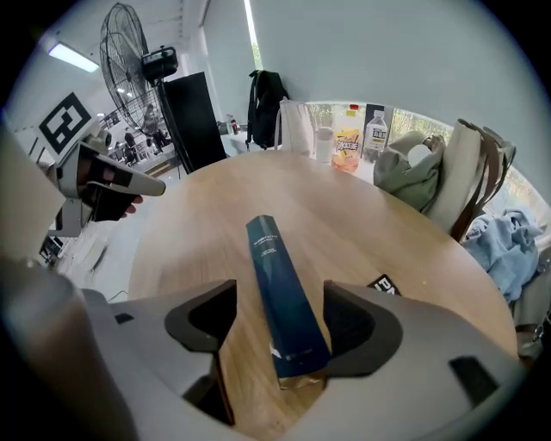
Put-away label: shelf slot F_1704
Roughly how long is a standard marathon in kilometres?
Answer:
About 42 kilometres
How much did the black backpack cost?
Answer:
The photo can't show what the backpack cost.
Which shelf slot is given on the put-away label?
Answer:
Shelf slot F_1704
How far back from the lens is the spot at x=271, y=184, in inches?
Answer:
10.7 inches
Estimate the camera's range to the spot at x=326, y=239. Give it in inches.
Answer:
6.2 inches
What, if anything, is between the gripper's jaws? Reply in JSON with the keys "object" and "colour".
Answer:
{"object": "long box", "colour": "dark blue"}
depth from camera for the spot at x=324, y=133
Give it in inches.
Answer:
16.0 inches
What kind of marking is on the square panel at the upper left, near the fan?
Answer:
It has a black and white blocky pattern, like a square coded marker.
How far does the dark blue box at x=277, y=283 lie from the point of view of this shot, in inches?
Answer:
4.5 inches
